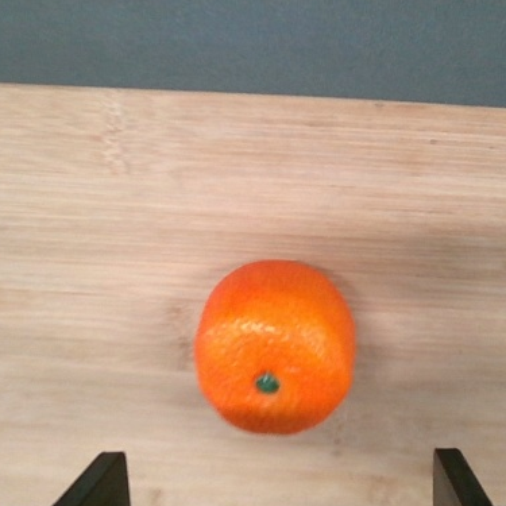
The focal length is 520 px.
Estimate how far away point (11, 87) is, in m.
0.217
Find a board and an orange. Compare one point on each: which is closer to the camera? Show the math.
Board: pixel (420, 186), depth ≈ 22.3 cm
Orange: pixel (274, 344), depth ≈ 19.2 cm
Depths: 19.2 < 22.3
Closer to the camera: orange
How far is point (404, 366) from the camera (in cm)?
25.2
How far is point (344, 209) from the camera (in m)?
0.227
